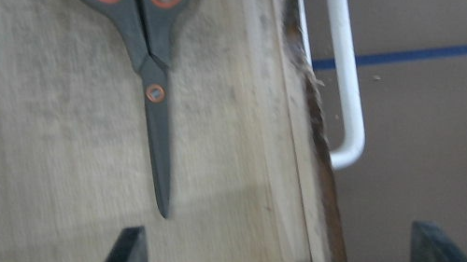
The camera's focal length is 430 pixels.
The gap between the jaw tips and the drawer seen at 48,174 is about 17 centimeters.
